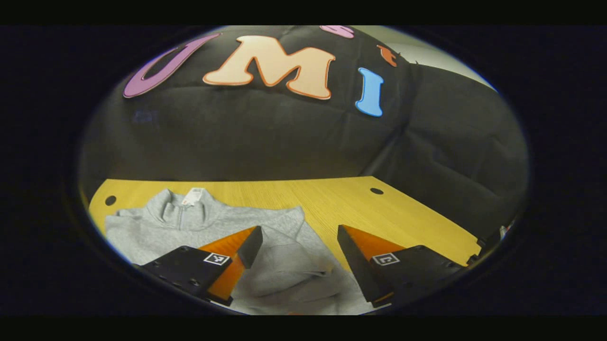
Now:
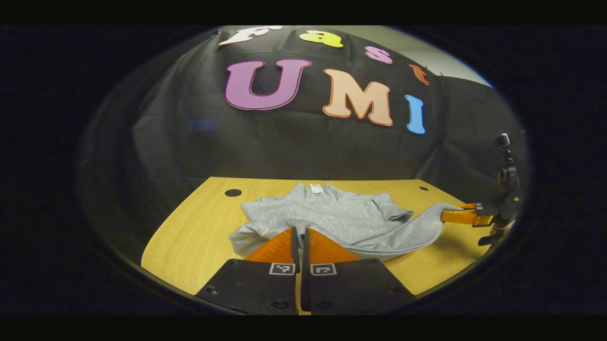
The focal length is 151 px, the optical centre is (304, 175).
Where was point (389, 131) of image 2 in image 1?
[325, 108]
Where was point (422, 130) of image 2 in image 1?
[378, 112]
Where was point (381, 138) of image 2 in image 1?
[309, 115]
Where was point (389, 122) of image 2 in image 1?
[324, 94]
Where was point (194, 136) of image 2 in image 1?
out of view
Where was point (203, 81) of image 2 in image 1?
out of view
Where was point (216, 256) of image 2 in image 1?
out of view
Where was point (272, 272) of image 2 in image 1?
on the gripper
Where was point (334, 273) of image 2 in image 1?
on the gripper
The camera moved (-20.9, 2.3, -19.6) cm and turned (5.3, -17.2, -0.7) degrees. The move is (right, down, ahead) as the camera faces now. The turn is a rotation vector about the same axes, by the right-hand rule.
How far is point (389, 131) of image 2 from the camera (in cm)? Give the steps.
Same point in image 1: (325, 108)
Lens distortion: too large to triangulate
Depth ≈ 59.3 cm
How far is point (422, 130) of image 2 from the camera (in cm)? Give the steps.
Same point in image 1: (378, 112)
Lens distortion: too large to triangulate
Depth ≈ 59.7 cm
